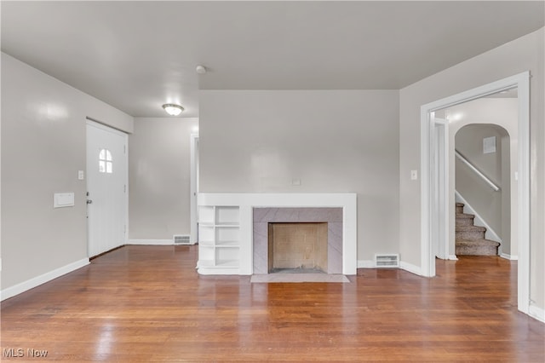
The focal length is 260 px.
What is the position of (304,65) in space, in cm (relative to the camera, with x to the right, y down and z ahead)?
(34, -124, 278)

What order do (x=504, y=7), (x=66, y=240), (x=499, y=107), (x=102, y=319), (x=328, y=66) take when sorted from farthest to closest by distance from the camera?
(x=499, y=107), (x=66, y=240), (x=328, y=66), (x=102, y=319), (x=504, y=7)

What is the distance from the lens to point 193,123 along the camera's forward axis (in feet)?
16.4

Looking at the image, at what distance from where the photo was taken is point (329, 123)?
355 cm

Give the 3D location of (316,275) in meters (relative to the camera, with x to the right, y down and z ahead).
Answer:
(0.55, 1.18, 3.29)

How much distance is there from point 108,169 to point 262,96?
2.98 metres

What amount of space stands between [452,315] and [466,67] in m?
2.47

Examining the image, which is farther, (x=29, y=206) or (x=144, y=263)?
(x=144, y=263)

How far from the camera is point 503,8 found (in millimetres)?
1909

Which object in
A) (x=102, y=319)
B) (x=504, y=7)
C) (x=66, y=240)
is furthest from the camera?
(x=66, y=240)

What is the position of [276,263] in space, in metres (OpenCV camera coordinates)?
(0.05, 1.11, 3.54)

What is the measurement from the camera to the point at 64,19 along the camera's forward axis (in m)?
2.01

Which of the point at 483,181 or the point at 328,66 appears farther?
the point at 483,181

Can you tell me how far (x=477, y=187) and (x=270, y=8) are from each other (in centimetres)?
500

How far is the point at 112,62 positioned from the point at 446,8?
3.06 meters

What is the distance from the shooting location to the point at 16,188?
2.70 meters

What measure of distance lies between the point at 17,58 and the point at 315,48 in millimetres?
3023

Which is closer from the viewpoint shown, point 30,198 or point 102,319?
point 102,319

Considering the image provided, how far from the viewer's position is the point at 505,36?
2283 mm

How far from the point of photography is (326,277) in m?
3.24

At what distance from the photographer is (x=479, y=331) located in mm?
2066

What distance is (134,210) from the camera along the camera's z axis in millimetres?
4965

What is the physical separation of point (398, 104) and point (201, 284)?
347 centimetres
